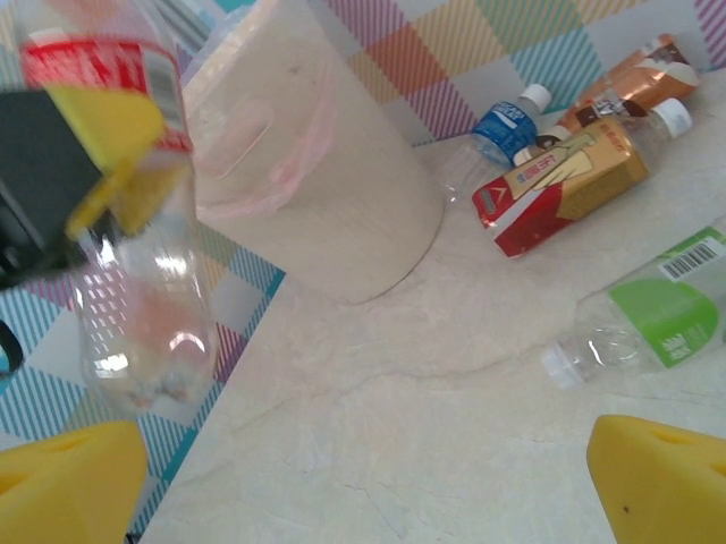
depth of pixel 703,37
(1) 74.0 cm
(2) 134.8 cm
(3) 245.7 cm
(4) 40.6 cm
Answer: 4
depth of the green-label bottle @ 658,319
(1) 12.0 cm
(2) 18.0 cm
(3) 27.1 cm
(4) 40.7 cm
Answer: 3
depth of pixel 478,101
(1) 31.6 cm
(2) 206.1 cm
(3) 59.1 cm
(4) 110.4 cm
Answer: 3
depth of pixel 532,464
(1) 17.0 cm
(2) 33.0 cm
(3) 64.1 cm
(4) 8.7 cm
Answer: 2
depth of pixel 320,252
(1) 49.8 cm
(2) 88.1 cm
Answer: 1
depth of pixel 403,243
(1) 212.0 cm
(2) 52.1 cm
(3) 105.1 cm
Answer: 2
